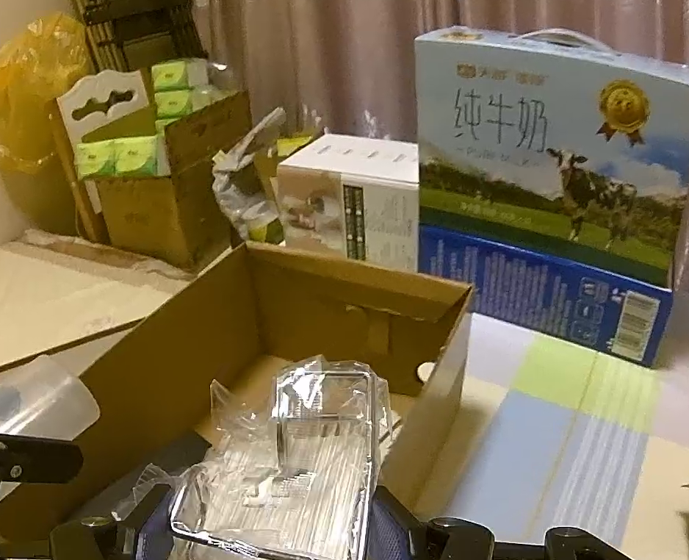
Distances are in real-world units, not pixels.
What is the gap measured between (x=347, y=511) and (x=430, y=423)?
23.8 cm

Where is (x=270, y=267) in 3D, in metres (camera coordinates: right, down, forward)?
(-0.065, -0.011, 0.488)

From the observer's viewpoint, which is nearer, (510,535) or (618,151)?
(510,535)

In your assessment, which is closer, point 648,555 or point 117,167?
point 648,555

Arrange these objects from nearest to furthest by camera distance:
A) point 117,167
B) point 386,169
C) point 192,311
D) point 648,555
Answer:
1. point 648,555
2. point 192,311
3. point 386,169
4. point 117,167

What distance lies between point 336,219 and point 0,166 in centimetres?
134.5

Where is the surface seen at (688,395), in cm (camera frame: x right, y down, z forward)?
(35.7, 10.0, 47.4)

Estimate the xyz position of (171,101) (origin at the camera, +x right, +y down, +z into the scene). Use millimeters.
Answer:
(-473, -524, 1460)

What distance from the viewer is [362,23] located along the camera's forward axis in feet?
5.120

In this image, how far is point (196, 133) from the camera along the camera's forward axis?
126.4cm

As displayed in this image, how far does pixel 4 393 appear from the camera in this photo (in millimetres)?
201

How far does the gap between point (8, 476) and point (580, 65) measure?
0.493m

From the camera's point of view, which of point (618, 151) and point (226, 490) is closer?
point (226, 490)

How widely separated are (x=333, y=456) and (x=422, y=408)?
0.193m

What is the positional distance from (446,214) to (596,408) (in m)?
0.245

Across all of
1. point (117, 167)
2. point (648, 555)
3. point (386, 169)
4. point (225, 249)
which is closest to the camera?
point (648, 555)

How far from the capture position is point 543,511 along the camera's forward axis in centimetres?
37.8

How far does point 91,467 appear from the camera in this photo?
349 mm

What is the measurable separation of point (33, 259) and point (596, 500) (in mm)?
1532

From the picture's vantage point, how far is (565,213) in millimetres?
499

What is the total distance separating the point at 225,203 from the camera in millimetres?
1264

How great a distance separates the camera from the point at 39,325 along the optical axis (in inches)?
43.86

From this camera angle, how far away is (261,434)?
0.465 feet
